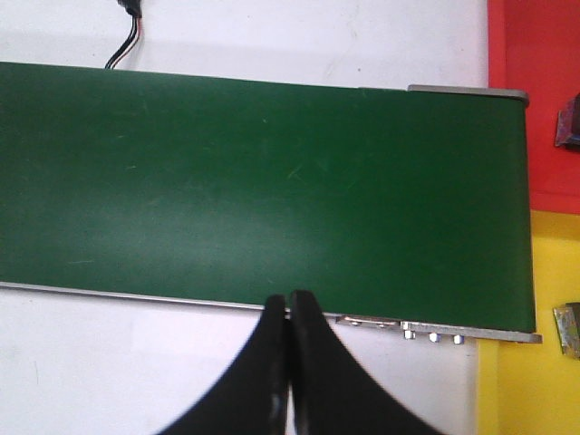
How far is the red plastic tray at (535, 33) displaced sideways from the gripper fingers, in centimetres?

20.6 centimetres to the right

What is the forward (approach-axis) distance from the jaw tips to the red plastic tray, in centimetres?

31.5 centimetres

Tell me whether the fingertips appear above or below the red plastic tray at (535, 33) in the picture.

below

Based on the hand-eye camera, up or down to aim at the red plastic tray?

up

